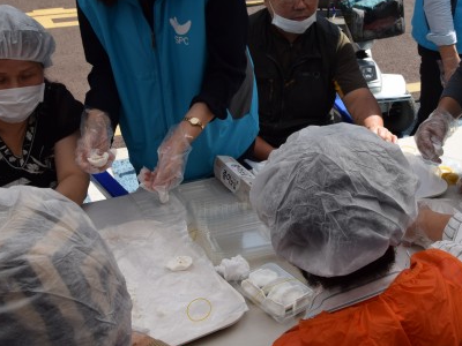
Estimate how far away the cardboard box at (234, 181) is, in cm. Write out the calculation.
Edges: (215, 159), (250, 189)
True span ≈ 16.0 cm
Span in the image = √((250 - 215)² + (189 - 159)²) = 46 px
Focal length ≈ 710 px
Distance from the camera = focal length × true span / span in the image = 710 × 16.0 / 46 = 247.0 cm
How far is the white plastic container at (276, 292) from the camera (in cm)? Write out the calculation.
Edges: (250, 271), (304, 311)
True span ≈ 17.3 cm
Span in the image = √((304 - 250)² + (311 - 271)²) = 67 px
Distance from the camera = focal length × true span / span in the image = 710 × 17.3 / 67 = 183.3 cm
